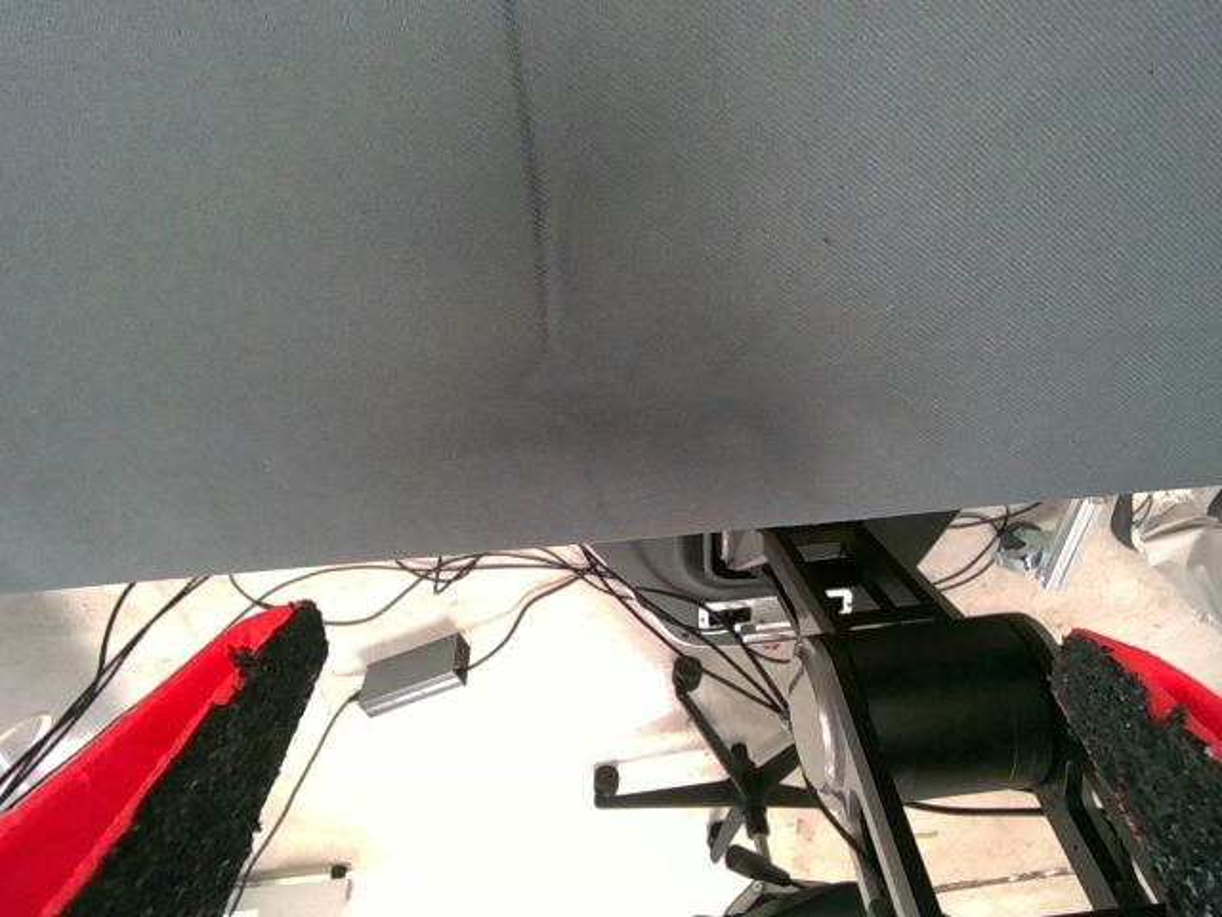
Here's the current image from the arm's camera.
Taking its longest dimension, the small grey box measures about 0.22 m.
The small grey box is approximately 0.10 m in width.
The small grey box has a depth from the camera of 1.40 m.
